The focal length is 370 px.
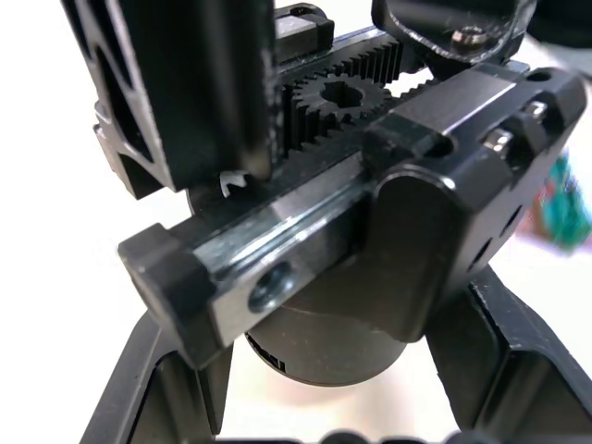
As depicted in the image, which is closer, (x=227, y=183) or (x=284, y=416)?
(x=227, y=183)

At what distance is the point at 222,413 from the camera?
0.075 meters

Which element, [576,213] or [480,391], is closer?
[480,391]

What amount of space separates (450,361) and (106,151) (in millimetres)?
76

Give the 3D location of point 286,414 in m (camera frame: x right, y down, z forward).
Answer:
(-0.003, 0.054, 0.101)

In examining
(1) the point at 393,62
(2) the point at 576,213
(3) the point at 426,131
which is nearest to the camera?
(3) the point at 426,131

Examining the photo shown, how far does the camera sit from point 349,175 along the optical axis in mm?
51

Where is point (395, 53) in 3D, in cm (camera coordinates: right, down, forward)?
(2.1, -3.6, 7.6)

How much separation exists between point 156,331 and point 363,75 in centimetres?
6.5

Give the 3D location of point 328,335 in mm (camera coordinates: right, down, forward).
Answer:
(7, 25, 79)

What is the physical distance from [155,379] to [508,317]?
0.196ft

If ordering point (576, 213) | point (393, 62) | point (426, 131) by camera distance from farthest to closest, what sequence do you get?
point (576, 213) > point (393, 62) > point (426, 131)

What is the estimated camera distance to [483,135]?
0.174ft

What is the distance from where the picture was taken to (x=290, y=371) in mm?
92

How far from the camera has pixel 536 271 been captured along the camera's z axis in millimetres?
136

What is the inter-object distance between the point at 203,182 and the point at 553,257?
144 mm

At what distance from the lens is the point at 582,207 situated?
5.34 inches

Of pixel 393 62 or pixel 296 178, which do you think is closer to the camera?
pixel 296 178

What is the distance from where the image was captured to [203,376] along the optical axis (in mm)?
68

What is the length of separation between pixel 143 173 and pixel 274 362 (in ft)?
0.188

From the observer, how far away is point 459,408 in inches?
2.78

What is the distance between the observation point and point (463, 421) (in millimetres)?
70

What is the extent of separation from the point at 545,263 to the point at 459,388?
0.096 meters
